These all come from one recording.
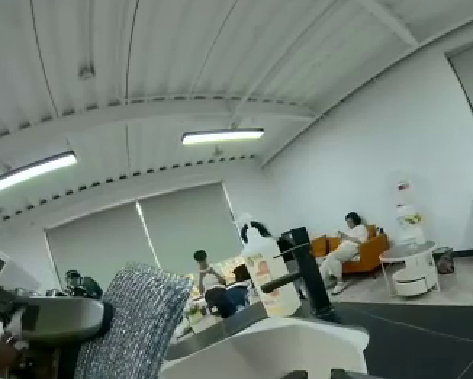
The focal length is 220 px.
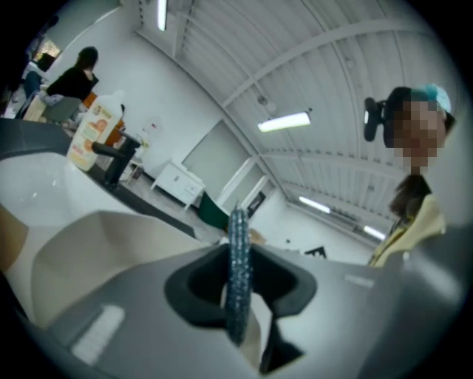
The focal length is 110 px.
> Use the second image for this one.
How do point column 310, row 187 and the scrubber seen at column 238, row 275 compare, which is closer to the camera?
the scrubber seen at column 238, row 275
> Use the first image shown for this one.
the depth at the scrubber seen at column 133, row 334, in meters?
roughly 0.12m
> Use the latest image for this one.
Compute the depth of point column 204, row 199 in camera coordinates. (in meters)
roughly 2.95m
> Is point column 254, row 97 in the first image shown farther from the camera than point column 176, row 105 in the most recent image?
yep
